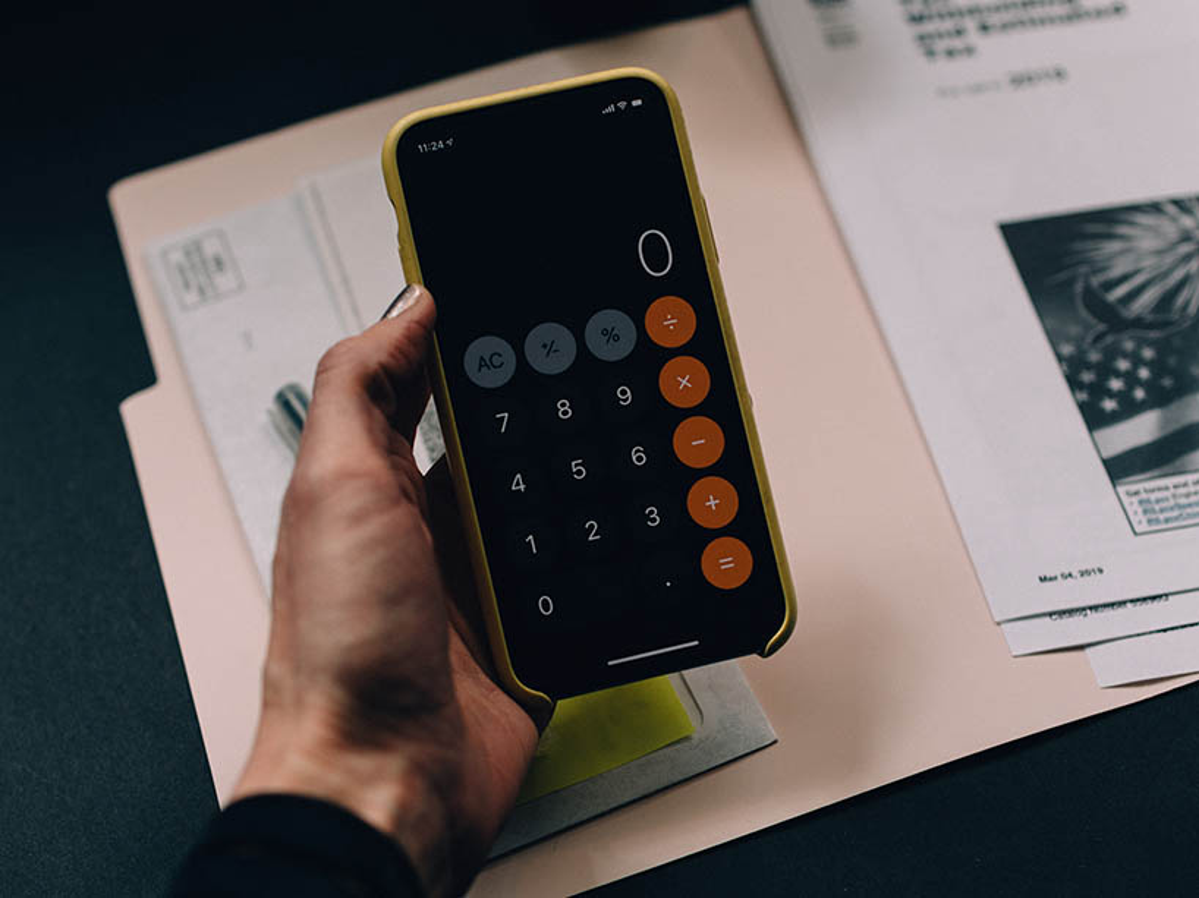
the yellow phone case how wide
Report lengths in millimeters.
71

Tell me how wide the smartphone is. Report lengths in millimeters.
72

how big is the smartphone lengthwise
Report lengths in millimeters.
143

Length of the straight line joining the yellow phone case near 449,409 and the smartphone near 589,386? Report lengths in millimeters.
34

